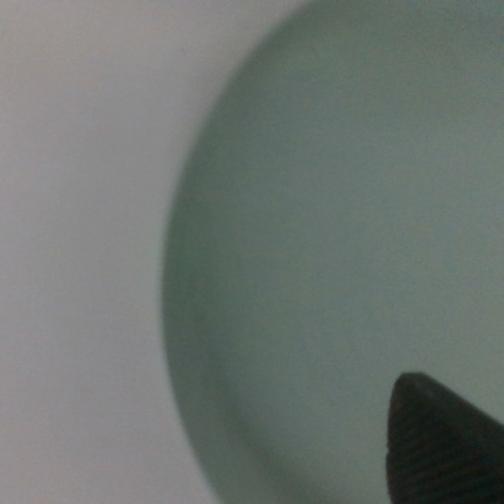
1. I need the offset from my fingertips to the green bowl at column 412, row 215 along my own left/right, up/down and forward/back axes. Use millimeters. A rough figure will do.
68 right, 15 up, 84 forward
